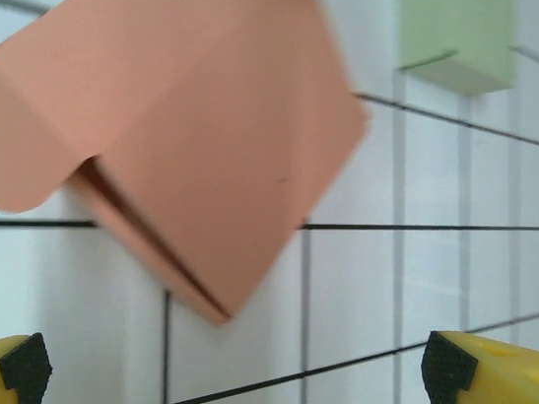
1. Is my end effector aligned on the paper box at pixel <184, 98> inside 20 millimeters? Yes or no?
no
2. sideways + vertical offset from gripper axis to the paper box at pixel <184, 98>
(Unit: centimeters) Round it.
2 centimeters left and 4 centimeters up
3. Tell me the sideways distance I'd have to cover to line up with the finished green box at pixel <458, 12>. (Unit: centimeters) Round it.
17 centimeters right
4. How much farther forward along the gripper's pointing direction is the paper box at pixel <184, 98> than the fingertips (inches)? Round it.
around 4 inches
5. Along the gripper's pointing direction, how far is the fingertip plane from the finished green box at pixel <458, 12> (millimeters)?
around 258 millimeters
